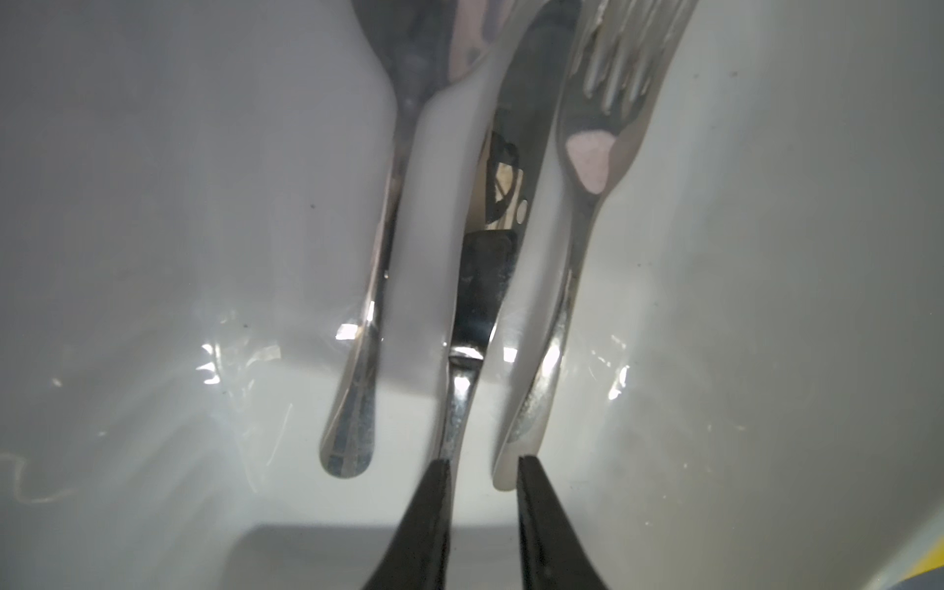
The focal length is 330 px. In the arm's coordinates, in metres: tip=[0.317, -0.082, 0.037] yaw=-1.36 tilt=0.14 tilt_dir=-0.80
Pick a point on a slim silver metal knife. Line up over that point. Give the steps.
Slim silver metal knife: at (460, 398)
Going straight down, the gripper lands at: (465, 415)
Error right in the picture ~ -0.001 m
Error up in the picture ~ 0.007 m
Picture right, in the arm's axes = (cos(yaw), sin(yaw)) = (cos(-1.36), sin(-1.36)) = (0.209, -0.978)
Picture up, in the arm's axes = (-sin(yaw), cos(yaw)) = (0.978, 0.209)
Move = error right * picture right + error up * picture up = -0.001 * (0.209, -0.978) + 0.007 * (0.978, 0.209) = (0.007, 0.002) m
New position = tip + move = (0.317, -0.082) + (0.007, 0.002) = (0.324, -0.080) m
Length of the move = sqrt(0.007**2 + 0.002**2) = 0.007 m
Lined up before moving (within 0.02 m)? 0.007 < 0.02, so yes
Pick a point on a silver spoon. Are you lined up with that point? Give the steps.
Silver spoon: at (357, 408)
Going straight down, the gripper lands at: (465, 415)
Error right in the picture ~ -0.037 m
Error up in the picture ~ 0.006 m
Picture right, in the arm's axes = (cos(yaw), sin(yaw)) = (cos(-1.36), sin(-1.36)) = (0.209, -0.978)
Picture up, in the arm's axes = (-sin(yaw), cos(yaw)) = (0.978, 0.209)
Move = error right * picture right + error up * picture up = -0.037 * (0.209, -0.978) + 0.006 * (0.978, 0.209) = (-0.002, 0.037) m
New position = tip + move = (0.317, -0.082) + (-0.002, 0.037) = (0.315, -0.045) m
Length of the move = sqrt((-0.002)**2 + 0.037**2) = 0.037 m
Lined up (within 0.02 m)? 0.037 >= 0.02, so no
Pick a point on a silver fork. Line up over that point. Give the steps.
Silver fork: at (587, 163)
Going straight down, the gripper lands at: (465, 415)
Error right in the picture ~ 0.033 m
Error up in the picture ~ 0.078 m
Picture right, in the arm's axes = (cos(yaw), sin(yaw)) = (cos(-1.36), sin(-1.36)) = (0.209, -0.978)
Picture up, in the arm's axes = (-sin(yaw), cos(yaw)) = (0.978, 0.209)
Move = error right * picture right + error up * picture up = 0.033 * (0.209, -0.978) + 0.078 * (0.978, 0.209) = (0.083, -0.016) m
New position = tip + move = (0.317, -0.082) + (0.083, -0.016) = (0.400, -0.098) m
Length of the move = sqrt(0.083**2 + (-0.016)**2) = 0.085 m
Lined up before moving (within 0.02 m)? 0.085 >= 0.02, so no
